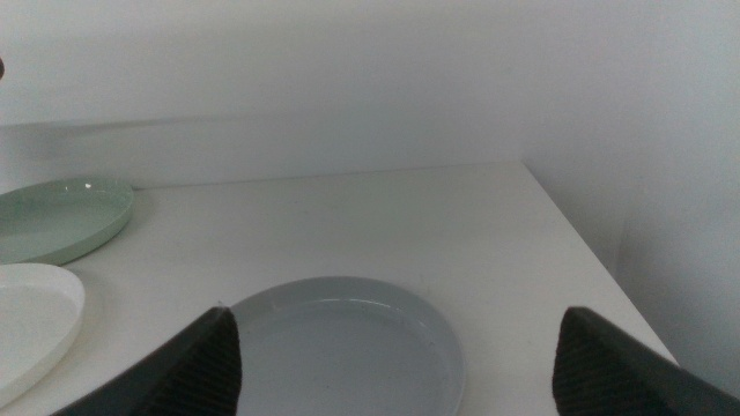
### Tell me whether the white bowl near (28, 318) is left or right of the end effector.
Left.

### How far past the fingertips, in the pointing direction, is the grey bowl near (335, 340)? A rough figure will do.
0.22 meters.

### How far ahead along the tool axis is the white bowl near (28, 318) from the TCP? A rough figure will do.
0.26 meters.

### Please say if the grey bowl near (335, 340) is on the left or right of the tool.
Left.

